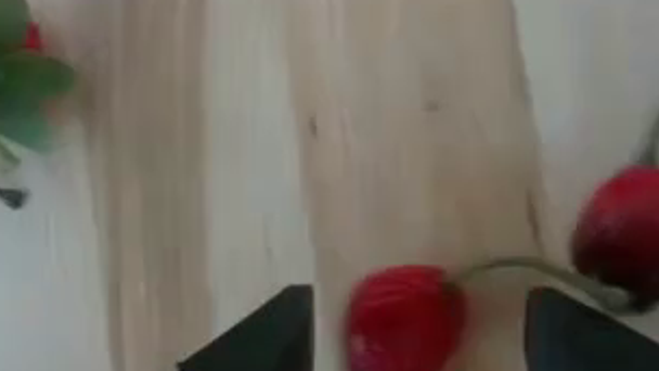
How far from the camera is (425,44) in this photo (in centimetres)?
12.9

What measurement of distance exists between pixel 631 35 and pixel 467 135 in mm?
33

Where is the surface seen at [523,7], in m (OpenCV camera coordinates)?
(0.035, -0.032, 0.125)

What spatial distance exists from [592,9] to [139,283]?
99 mm

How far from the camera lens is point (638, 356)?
0.257 feet

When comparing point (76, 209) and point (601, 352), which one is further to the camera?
point (76, 209)

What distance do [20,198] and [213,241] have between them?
0.043 metres

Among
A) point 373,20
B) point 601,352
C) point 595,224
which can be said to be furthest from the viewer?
point 373,20

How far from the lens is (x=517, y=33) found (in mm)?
125

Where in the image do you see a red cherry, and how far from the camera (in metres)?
[406,328], 0.112 metres

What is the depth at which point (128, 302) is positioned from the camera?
13.9cm

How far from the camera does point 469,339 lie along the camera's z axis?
124mm

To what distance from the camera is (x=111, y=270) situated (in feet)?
0.461

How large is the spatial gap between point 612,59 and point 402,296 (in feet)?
0.183

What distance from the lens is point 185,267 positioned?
137 millimetres

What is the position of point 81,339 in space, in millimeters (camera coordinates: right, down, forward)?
(-49, 31, 141)

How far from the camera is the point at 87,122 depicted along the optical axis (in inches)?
5.64

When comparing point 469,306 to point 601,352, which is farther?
point 469,306
